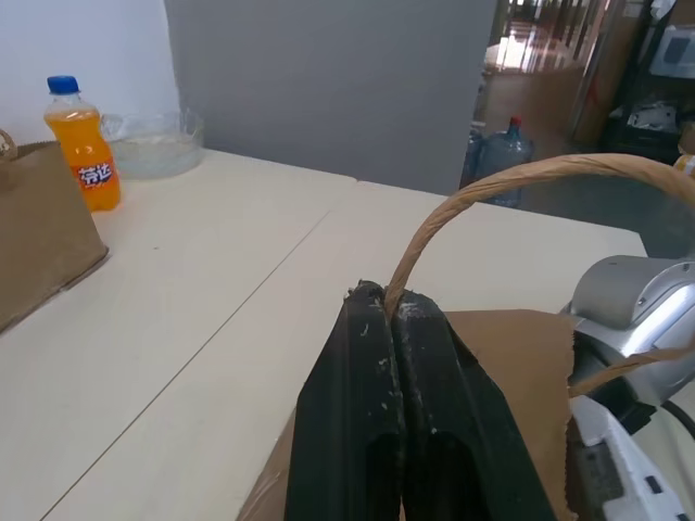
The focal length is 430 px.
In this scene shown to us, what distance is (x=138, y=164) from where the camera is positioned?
61.9 cm

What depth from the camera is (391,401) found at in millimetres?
61

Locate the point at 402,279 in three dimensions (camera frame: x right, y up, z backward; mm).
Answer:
(11, -3, -91)

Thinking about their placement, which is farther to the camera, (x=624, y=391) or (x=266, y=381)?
(x=266, y=381)

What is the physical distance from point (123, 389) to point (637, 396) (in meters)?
0.335

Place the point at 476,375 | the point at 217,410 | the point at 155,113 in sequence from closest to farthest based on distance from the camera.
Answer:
the point at 476,375 → the point at 217,410 → the point at 155,113

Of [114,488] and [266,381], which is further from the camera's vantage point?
[266,381]

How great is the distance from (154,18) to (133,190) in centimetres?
33.2

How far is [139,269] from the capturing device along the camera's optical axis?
0.450 m

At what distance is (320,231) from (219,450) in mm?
301

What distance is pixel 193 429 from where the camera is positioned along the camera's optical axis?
0.969 feet

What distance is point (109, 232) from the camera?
50.7 cm

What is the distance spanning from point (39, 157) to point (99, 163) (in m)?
0.161

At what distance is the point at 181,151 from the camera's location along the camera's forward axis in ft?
2.148

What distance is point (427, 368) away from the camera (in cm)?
6.5

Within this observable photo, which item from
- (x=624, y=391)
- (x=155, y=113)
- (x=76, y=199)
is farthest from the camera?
(x=155, y=113)

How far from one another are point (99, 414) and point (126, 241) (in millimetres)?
246

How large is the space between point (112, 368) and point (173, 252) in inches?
6.77

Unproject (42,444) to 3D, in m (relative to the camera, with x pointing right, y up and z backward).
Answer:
(-0.202, -0.120, -0.281)

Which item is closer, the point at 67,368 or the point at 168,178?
the point at 67,368

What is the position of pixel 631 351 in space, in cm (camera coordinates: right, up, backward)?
(13.8, -4.2, -20.6)

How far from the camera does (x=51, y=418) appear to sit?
297 millimetres

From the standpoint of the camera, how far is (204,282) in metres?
0.434
